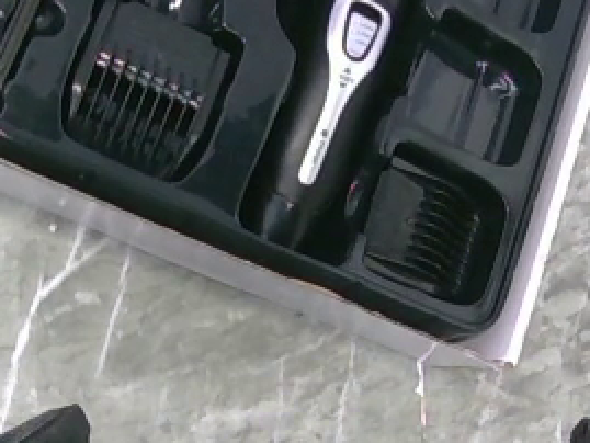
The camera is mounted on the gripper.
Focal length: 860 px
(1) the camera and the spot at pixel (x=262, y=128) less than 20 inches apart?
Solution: yes
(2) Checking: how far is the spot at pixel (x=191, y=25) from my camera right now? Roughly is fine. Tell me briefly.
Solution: The spot at pixel (x=191, y=25) sits 13 inches from the camera.
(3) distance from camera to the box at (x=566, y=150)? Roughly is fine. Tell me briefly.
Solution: Relative to the camera, the box at (x=566, y=150) sits at a depth of 14 inches.
